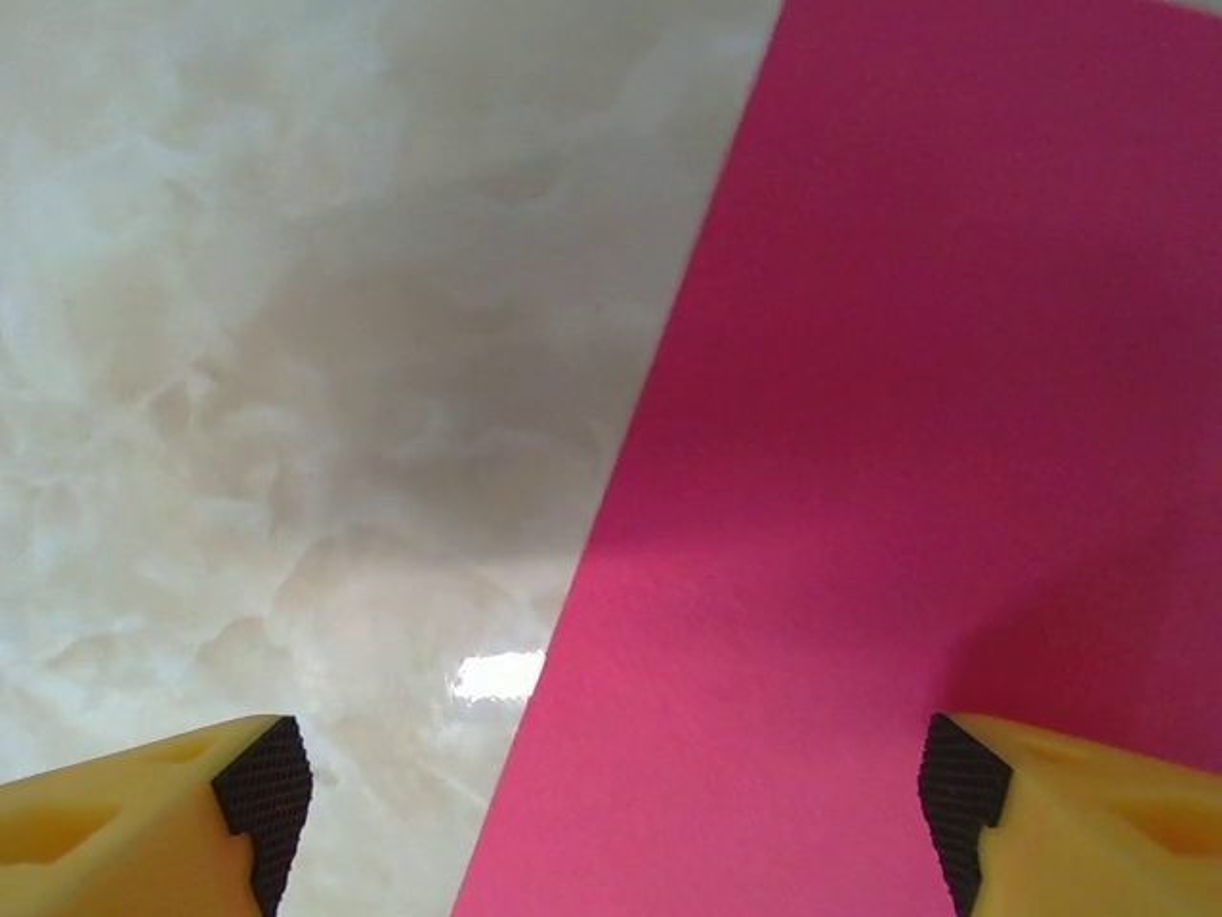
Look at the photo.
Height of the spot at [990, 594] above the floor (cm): 0.0
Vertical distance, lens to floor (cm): 9.2
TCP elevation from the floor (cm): 1.7
